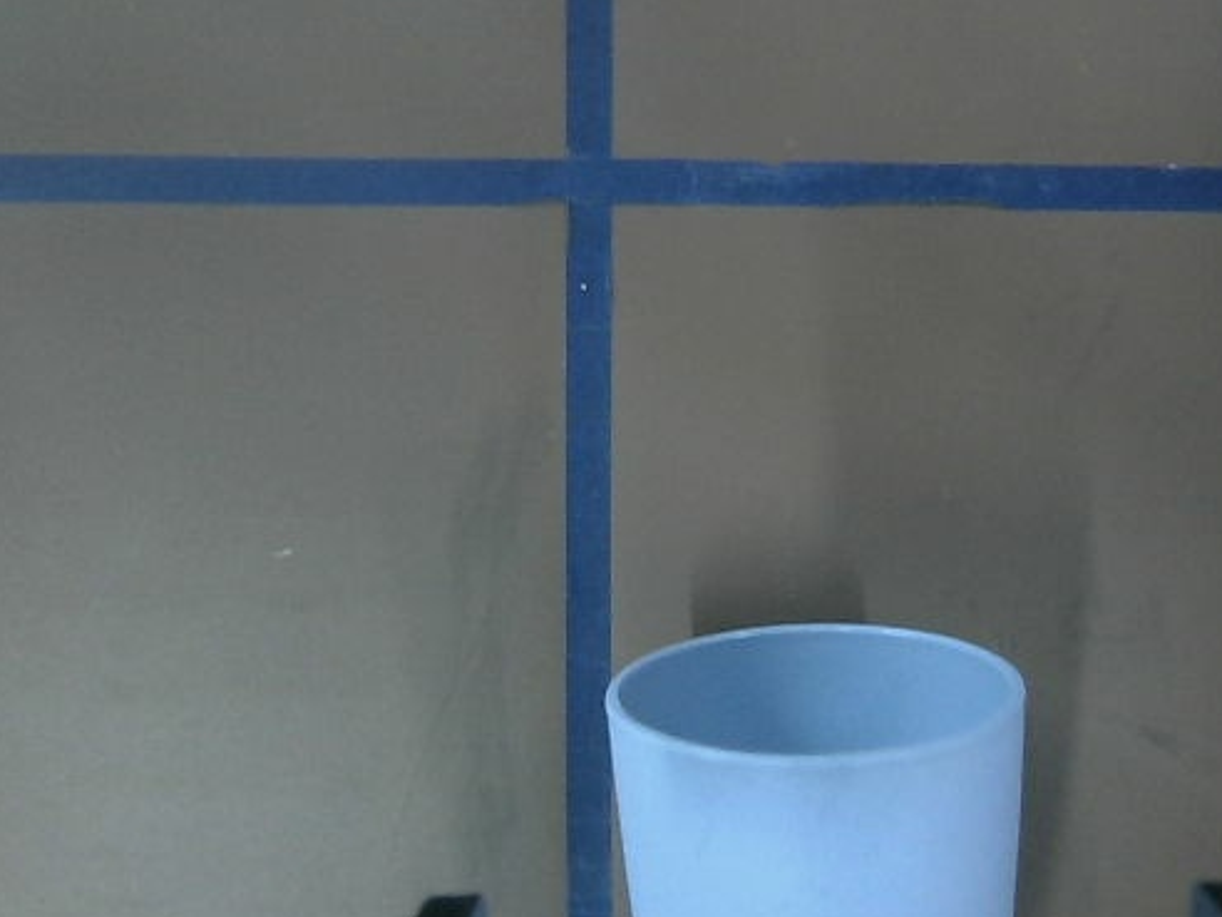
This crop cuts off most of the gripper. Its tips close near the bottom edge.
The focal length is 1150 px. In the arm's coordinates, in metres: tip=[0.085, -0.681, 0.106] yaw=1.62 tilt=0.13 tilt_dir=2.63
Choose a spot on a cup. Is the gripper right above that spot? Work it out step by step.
Cup: at (820, 774)
Going straight down, the gripper lands at: (809, 855)
Error right in the picture ~ 0.002 m
Error up in the picture ~ 0.014 m
Picture right, in the arm's axes = (cos(yaw), sin(yaw)) = (cos(1.62), sin(1.62)) = (-0.049, 0.999)
Picture up, in the arm's axes = (-sin(yaw), cos(yaw)) = (-0.999, -0.049)
Move = error right * picture right + error up * picture up = 0.002 * (-0.049, 0.999) + 0.014 * (-0.999, -0.049) = (-0.014, 0.001) m
Target = tip + move = (0.085, -0.681) + (-0.014, 0.001) = (0.071, -0.680) m
Distance to move = sqrt((-0.014)**2 + 0.001**2) = 0.014 m
Lined up (within 0.02 m)? 0.014 < 0.02, so yes
